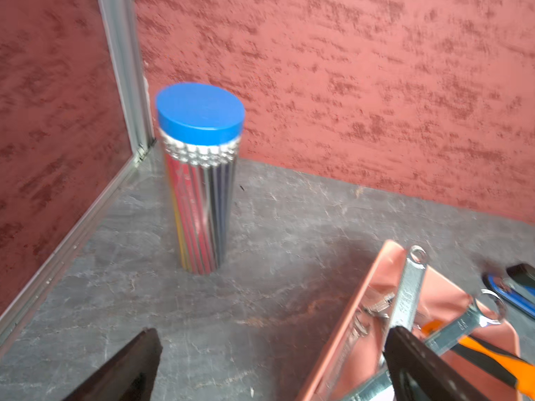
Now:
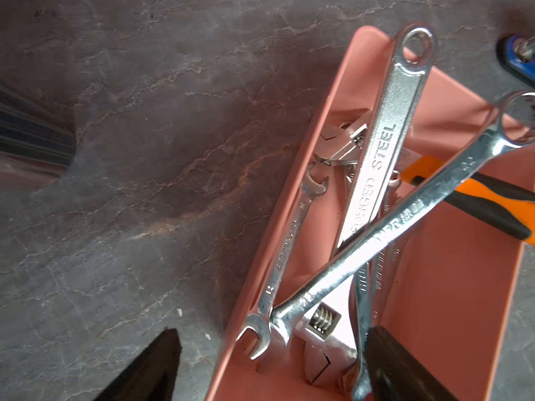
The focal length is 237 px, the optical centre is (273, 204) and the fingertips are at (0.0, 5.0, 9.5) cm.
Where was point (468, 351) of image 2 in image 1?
out of view
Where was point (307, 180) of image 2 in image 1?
[355, 322]
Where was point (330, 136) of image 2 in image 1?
[371, 296]
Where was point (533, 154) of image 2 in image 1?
[510, 334]
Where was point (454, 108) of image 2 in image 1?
[447, 294]
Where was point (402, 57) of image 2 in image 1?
[411, 258]
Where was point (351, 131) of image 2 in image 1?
[384, 296]
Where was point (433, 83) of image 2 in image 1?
[431, 276]
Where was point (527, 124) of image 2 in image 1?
[496, 312]
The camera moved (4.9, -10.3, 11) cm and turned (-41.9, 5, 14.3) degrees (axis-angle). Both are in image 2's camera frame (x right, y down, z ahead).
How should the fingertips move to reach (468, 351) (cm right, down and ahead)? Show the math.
In image 1: out of view, so can't triangulate
Depth by eye ≈ 15.5 cm
Right of the camera ≈ 12.9 cm
Down from the camera ≈ 9.0 cm
From the fingertips = (right, down, depth) − fingertips = (12.9, 9.0, 15.5) − (0.0, 5.0, 9.5) = (12.9, 4.0, 6.0) cm
If I closed now, would that point be between the fingertips? no
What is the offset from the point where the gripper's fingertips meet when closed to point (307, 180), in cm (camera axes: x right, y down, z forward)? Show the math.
In image 1: (355, 322)
Lens distortion: small, but non-square pixels can throw off triangulation
Depth by eye ≈ 20.5 cm
Right of the camera = (x − centre x) × depth / focal length = (307 − 273) × 20.5 / 237 = 2.9 cm
Down from the camera = (y − centre y) × depth / focal length = (180 − 204) × 20.5 / 237 = -2.1 cm
From the fingertips = (right, down, depth) − fingertips = (2.9, -2.1, 20.5) − (0.0, 5.0, 9.5) = (2.9, -7.1, 11.0) cm
If I closed now, would that point be between the fingertips? no
